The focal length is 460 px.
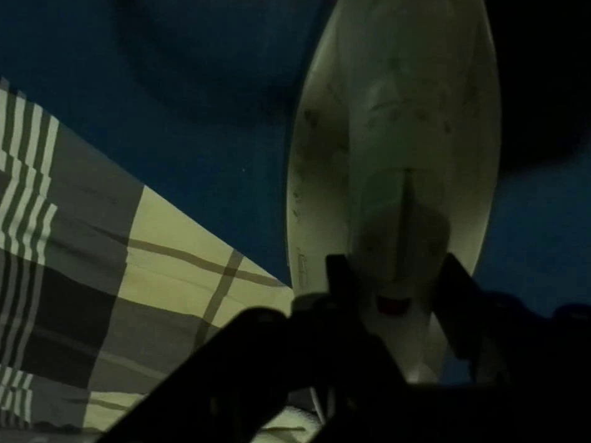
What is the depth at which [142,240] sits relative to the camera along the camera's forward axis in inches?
13.48

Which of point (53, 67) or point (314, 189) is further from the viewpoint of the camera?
point (53, 67)

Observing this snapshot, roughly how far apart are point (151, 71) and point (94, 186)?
0.341 feet

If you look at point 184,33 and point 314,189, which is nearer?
point 314,189

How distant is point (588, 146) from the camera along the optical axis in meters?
0.243

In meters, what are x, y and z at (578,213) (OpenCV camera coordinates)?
(0.168, -0.005, 0.267)

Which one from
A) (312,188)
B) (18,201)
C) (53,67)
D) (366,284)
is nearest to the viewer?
(366,284)

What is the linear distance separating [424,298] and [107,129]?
0.723ft

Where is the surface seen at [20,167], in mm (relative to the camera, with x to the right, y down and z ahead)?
(-187, -37, 319)

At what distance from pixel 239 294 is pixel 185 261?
0.173ft

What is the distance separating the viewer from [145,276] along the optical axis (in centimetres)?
36.8

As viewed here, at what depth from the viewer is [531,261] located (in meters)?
0.293

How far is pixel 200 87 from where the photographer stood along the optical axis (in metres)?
0.254

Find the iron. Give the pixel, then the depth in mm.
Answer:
(406, 91), 132 mm

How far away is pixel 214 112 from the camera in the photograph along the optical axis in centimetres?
26.1

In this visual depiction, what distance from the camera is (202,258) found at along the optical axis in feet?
1.146

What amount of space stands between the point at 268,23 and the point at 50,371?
38.3 centimetres

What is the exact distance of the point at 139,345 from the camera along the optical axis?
414 mm
